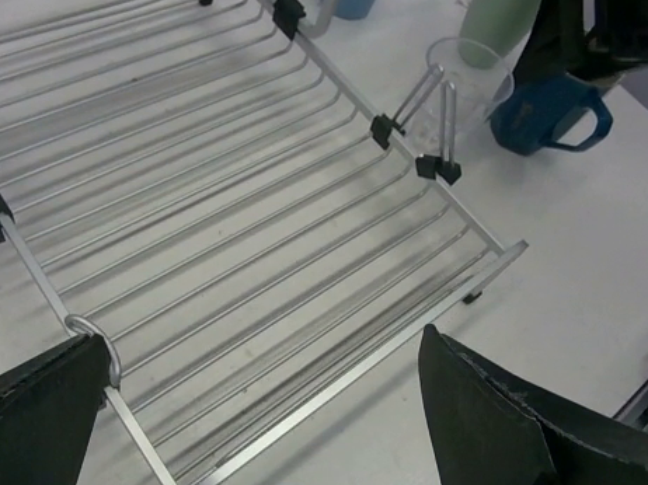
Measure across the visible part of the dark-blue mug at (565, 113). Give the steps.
Physical span ≈ 10.7 cm
Edges: (494, 132), (605, 104)
Span in the image = √((605 - 494)² + (132 - 104)²) = 114 px
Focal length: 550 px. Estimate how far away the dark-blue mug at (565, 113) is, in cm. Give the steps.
Depth = focal length × physical span / span in the image = 550 × 10.7 / 114 = 51.6 cm
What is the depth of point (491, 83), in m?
0.506
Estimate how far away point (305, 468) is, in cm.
38.3
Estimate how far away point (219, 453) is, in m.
0.377
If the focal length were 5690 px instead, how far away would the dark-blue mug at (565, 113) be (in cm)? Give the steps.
Depth = focal length × physical span / span in the image = 5690 × 10.7 / 114 = 534.1 cm
